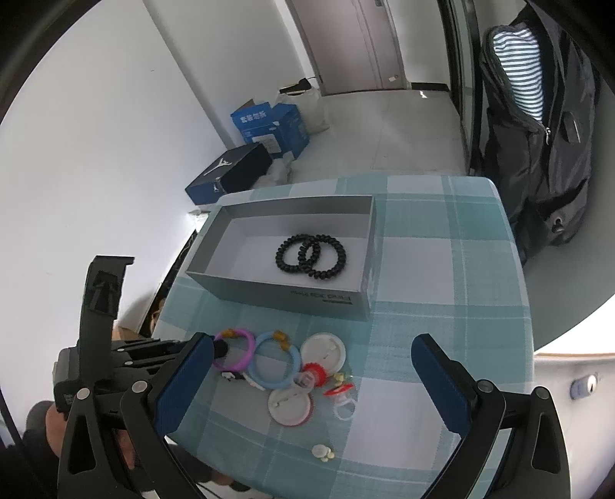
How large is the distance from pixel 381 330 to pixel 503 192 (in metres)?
0.294

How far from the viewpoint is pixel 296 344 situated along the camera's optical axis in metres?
0.215

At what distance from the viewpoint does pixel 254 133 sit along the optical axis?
44.80 inches

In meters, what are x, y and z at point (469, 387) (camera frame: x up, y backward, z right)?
(-0.042, -0.062, 0.054)

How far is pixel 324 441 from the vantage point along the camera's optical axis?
6.20 inches

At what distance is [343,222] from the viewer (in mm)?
241

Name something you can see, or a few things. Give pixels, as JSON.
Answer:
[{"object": "black backpack", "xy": [538, 153]}]

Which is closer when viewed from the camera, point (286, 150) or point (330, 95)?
point (286, 150)

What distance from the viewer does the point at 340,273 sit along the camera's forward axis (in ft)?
0.782

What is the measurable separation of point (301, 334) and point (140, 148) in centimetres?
100.4

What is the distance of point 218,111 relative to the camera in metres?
1.020

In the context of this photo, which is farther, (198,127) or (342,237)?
(198,127)

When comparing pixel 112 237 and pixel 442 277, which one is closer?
pixel 442 277

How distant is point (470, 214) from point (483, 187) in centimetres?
6.1

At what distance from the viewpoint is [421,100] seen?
54.00 inches

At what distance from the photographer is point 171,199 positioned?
34.93 inches

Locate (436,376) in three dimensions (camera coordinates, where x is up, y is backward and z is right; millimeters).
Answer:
(-44, -78, 49)

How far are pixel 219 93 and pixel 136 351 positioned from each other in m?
1.375
